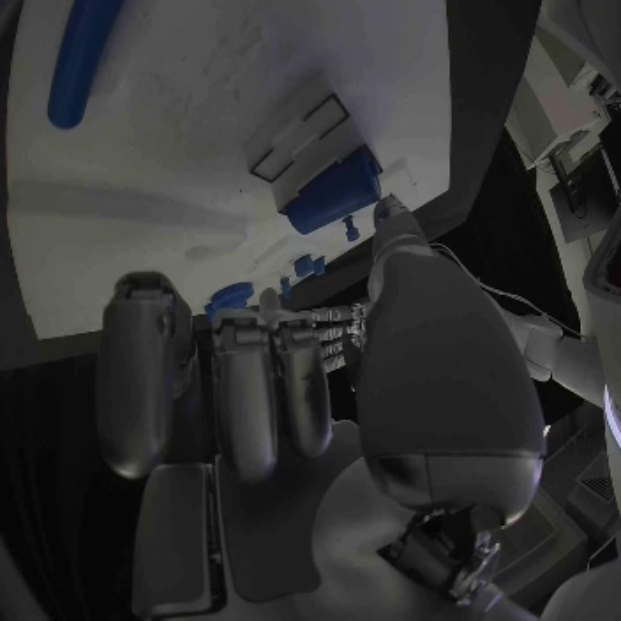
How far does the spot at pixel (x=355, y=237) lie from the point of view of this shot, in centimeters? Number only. 23.1
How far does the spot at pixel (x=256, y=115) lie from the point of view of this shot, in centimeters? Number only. 9.8
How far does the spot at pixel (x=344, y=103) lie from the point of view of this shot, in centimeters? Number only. 10.7
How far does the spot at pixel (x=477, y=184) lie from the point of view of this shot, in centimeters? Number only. 31.8
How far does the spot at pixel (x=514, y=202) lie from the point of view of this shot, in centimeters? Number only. 88.1
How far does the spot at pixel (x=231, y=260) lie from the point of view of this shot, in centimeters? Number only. 23.3
